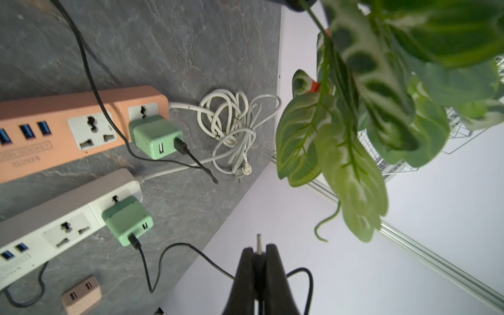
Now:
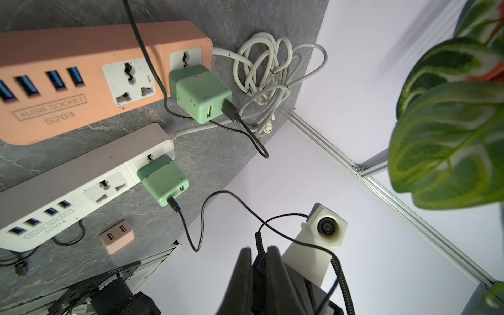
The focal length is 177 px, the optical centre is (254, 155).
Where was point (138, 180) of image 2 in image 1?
[104, 223]
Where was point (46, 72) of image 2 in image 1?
[19, 126]
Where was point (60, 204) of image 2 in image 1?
[17, 247]
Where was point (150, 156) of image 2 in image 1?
[115, 197]
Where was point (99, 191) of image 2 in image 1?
[60, 234]
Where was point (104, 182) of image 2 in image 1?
[66, 224]
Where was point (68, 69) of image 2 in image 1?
[38, 123]
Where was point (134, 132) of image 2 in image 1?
[102, 177]
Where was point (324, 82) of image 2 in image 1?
hidden
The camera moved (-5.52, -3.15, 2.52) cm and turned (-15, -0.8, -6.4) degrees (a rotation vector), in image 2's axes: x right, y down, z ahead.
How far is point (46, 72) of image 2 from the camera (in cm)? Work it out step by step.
In image 1: (19, 126)
Lens distortion: small, but non-square pixels can throw off triangulation
Estimated depth ≈ 10.0 cm
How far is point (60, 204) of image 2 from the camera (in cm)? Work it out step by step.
In image 1: (17, 247)
Lens distortion: small, but non-square pixels can throw off triangulation
Estimated depth ≈ 16.3 cm
